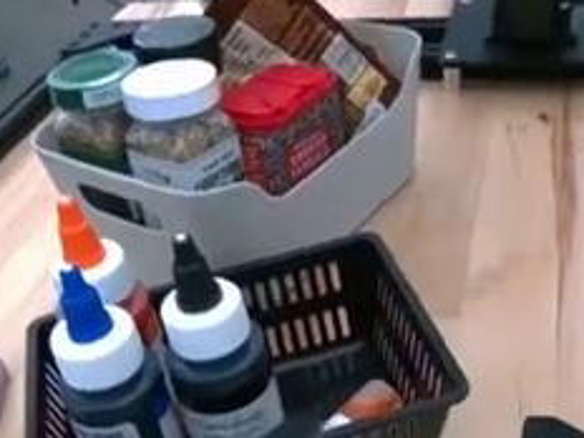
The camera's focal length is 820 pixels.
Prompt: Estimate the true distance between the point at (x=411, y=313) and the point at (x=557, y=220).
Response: Around 17 cm.

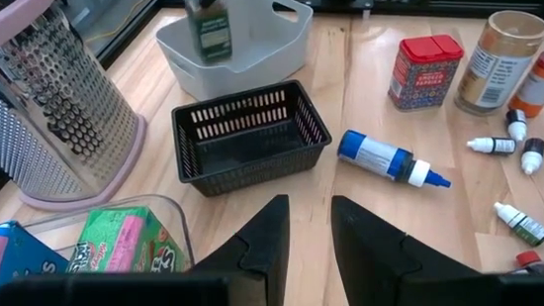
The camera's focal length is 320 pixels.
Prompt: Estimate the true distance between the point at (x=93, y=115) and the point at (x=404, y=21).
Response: Around 53 cm.

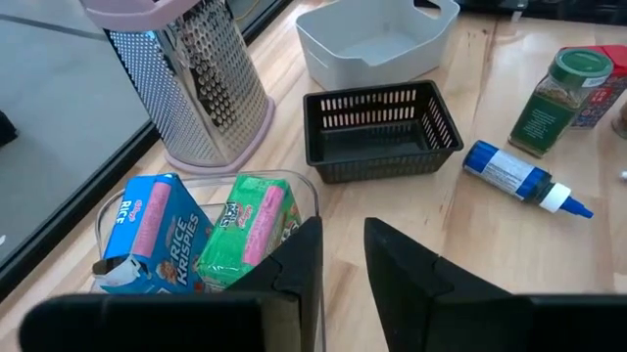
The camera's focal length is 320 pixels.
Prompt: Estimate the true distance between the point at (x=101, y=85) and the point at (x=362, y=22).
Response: Around 220 cm.

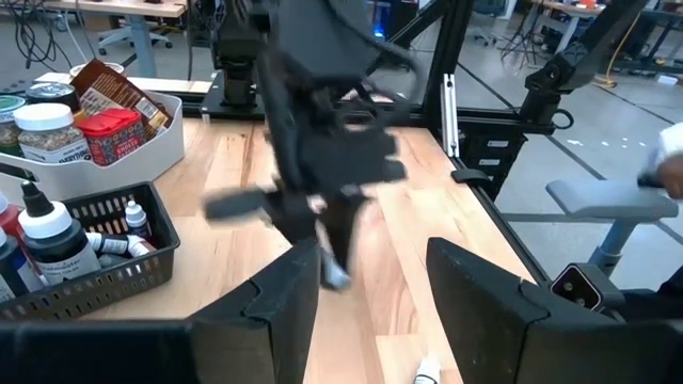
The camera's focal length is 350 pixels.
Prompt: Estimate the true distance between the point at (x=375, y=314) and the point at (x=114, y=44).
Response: Around 393 cm.

